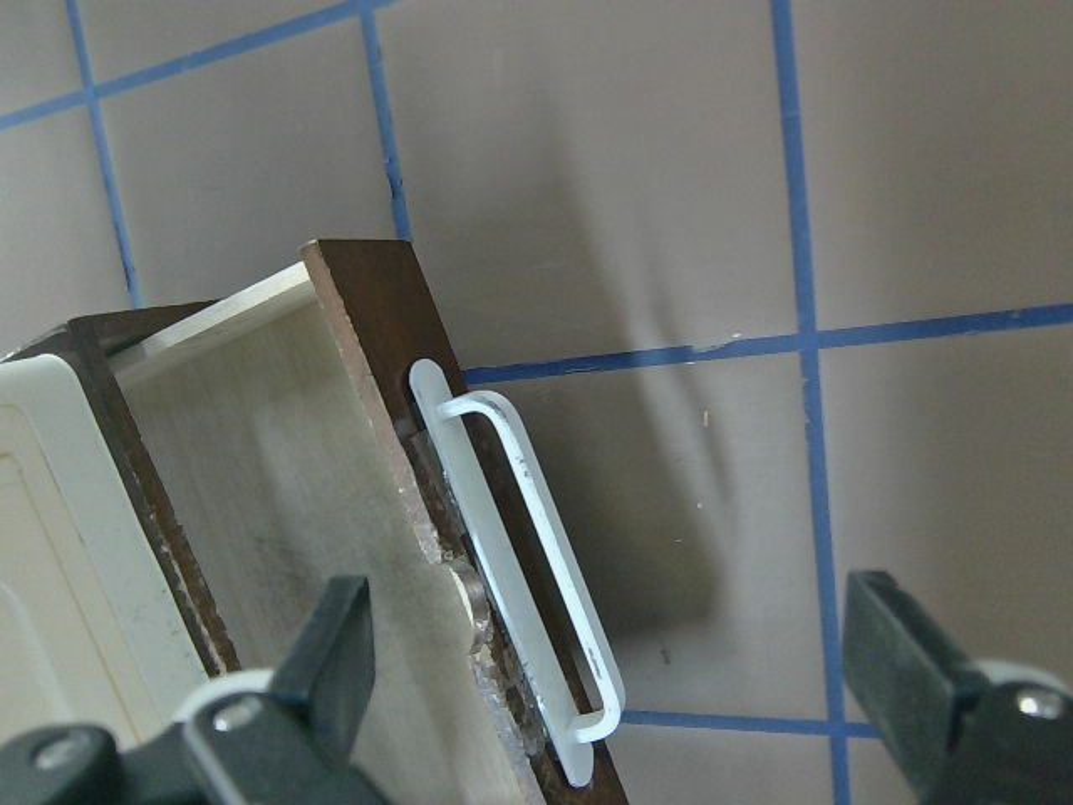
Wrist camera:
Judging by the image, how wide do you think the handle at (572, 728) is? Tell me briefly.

Best guess: 3.7 cm.

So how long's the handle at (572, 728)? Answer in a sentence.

It's about 16.1 cm long.

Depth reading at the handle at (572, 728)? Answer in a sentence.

The handle at (572, 728) sits about 34.7 cm away.

